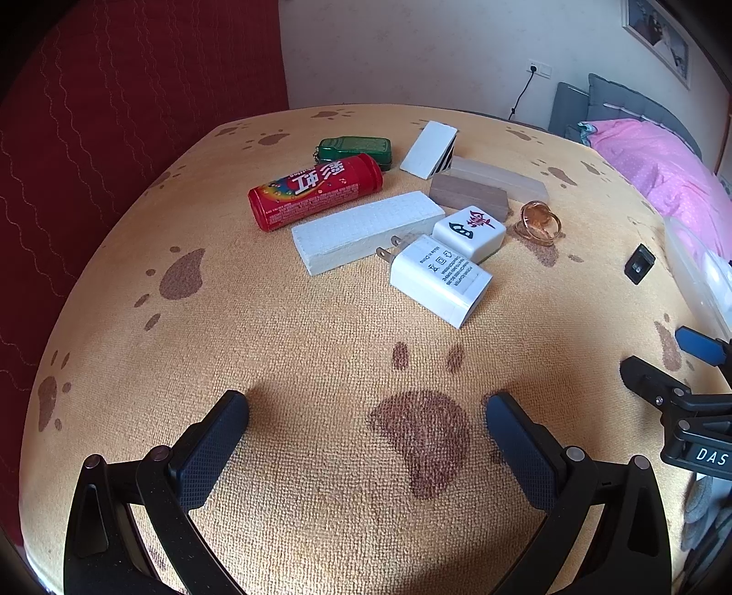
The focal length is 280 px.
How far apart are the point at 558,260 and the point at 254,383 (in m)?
0.201

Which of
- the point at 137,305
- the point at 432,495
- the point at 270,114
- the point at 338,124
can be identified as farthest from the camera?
the point at 270,114

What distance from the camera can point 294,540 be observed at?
7.6 centimetres

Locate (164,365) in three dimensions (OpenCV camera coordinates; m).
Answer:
(-0.104, 0.028, 0.116)

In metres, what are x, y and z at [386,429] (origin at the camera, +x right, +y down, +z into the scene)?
(0.008, 0.046, 0.104)

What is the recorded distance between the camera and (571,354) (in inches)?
4.74

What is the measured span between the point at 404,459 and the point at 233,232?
17.4 cm

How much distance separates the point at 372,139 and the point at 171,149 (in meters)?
0.335

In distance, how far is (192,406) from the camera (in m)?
0.105

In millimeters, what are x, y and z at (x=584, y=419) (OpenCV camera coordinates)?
(106, 53, 99)

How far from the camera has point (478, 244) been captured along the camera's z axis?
0.458 feet

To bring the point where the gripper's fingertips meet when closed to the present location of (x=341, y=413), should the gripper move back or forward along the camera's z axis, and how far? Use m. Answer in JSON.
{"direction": "back", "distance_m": 0.023}

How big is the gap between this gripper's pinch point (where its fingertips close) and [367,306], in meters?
0.038

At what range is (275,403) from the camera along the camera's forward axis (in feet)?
0.358

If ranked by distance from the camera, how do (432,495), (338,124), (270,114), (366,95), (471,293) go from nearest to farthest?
(432,495)
(471,293)
(338,124)
(270,114)
(366,95)

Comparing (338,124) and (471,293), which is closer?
(471,293)

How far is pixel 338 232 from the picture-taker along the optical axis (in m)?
0.150

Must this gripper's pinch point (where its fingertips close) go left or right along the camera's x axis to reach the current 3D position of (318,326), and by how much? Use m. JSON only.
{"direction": "left", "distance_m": 0.023}

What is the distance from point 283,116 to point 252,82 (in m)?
0.524

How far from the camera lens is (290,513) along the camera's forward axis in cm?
8.3

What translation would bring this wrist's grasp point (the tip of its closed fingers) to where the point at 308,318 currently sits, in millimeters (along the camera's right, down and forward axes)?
(-28, -31, 4)

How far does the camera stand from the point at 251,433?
101 mm

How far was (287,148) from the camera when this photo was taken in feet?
0.863

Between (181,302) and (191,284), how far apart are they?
0.55 inches

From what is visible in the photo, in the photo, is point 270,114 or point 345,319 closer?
point 345,319

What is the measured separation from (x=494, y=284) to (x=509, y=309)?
1.7cm

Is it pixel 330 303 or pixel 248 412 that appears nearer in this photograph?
pixel 248 412
